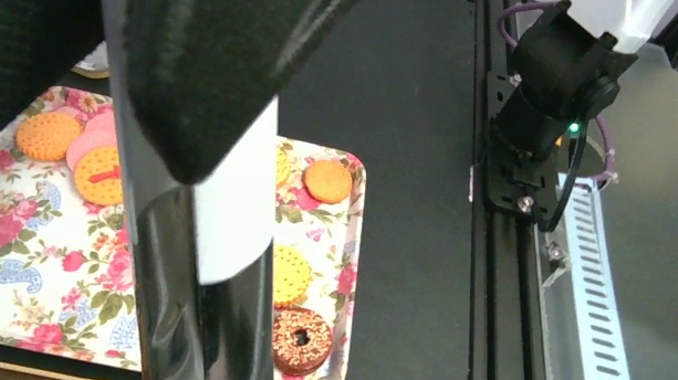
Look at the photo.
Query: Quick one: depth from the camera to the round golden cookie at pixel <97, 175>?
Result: ~36.6 cm
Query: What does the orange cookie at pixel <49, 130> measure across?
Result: ~4.6 cm
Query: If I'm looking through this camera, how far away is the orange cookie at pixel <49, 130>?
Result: ~38.5 cm
